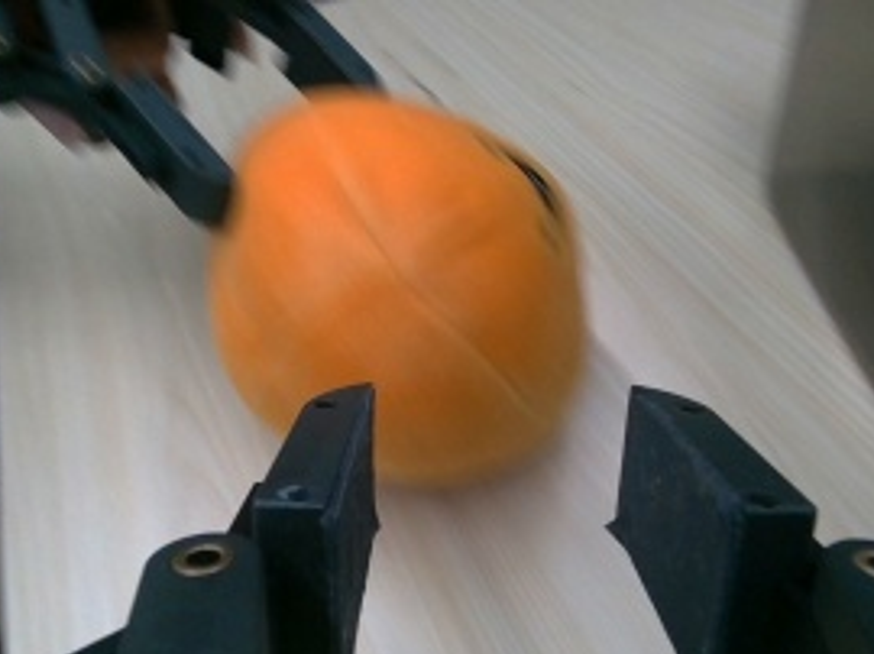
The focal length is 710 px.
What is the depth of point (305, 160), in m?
0.168
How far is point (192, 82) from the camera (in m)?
0.475
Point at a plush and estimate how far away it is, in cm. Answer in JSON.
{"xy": [393, 267], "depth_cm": 15.6}
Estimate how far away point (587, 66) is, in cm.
45.1
